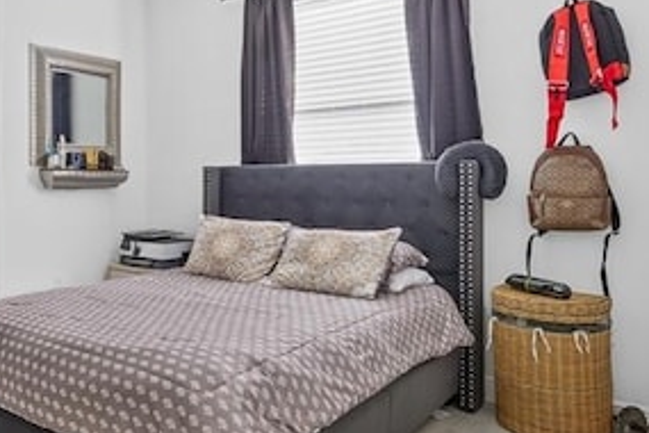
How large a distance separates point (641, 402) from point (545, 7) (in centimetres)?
187

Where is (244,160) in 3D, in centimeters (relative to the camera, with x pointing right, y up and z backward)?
(-55, 37, -405)

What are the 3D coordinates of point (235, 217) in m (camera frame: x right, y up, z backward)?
(-0.59, -0.01, -3.96)

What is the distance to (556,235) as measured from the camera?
3.29 m

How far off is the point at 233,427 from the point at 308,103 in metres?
2.66

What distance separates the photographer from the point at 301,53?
3.93m

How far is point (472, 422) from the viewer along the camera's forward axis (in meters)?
3.19

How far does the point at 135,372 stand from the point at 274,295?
132cm

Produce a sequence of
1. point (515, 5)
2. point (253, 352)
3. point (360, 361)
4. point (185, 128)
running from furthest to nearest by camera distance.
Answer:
point (185, 128) > point (515, 5) > point (360, 361) > point (253, 352)

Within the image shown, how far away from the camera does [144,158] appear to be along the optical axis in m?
4.54

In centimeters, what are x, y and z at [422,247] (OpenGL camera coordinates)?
(47, -16, -343)

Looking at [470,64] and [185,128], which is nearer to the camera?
[470,64]

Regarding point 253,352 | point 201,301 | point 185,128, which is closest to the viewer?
point 253,352

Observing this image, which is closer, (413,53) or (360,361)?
(360,361)

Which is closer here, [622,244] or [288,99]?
[622,244]

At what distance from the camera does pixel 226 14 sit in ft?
13.7

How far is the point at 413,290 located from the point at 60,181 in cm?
225

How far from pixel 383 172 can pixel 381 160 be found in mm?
191

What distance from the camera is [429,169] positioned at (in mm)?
3431

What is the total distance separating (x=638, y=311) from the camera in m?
3.18

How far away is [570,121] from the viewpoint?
325 centimetres

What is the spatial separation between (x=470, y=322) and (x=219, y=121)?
6.73ft

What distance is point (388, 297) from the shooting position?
3.01m
